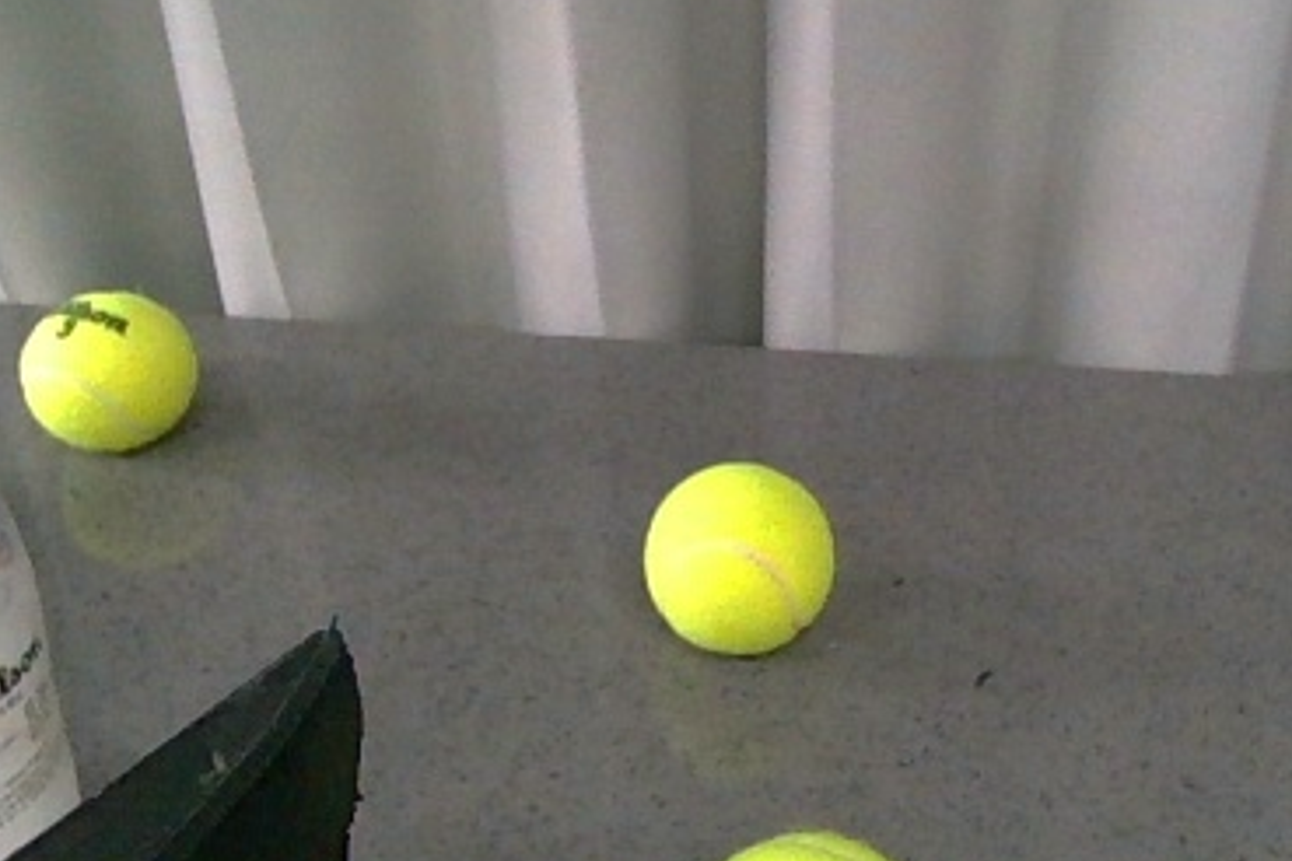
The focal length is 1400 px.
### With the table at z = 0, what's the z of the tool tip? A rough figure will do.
The drop is 11 in.

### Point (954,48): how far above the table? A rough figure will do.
It's 6 in up.

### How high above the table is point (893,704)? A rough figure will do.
It's 0 in up.

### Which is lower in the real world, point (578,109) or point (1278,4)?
It's point (578,109).

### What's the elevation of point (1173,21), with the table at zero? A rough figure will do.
It's 7 in up.

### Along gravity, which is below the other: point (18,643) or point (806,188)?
It's point (806,188).

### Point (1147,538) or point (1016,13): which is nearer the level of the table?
It's point (1147,538).

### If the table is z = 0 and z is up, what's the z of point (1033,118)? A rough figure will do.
It's 5 in up.

